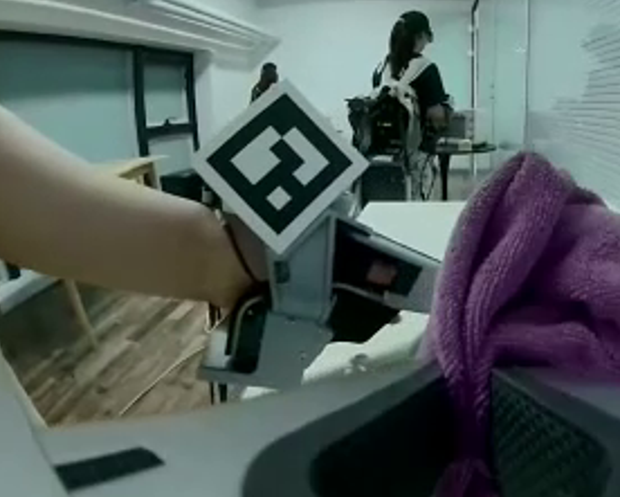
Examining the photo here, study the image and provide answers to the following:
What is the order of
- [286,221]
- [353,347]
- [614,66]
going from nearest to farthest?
[286,221] → [353,347] → [614,66]

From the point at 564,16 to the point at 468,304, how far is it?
1.266 meters

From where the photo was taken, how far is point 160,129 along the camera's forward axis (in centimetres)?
372.7

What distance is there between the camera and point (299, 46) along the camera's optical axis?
13.464 ft

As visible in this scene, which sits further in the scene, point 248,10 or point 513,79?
point 248,10

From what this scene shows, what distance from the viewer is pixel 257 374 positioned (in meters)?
0.205

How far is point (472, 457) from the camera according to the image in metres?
0.095

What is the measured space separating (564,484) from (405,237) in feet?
1.770

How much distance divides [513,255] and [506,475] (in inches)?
2.66

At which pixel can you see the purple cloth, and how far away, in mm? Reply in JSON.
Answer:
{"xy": [551, 268], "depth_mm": 86}

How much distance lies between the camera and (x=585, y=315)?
0.081m

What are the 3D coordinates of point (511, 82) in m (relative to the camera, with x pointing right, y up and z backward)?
(1.101, 0.967, -1.562)

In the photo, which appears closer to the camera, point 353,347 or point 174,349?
point 353,347

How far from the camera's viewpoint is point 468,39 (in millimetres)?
3280

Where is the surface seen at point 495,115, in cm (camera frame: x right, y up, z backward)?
(132.7, 99.1, -213.7)

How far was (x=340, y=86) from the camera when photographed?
13.360 ft

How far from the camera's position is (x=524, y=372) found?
0.084 m

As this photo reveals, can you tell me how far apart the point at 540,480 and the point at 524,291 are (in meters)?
0.054
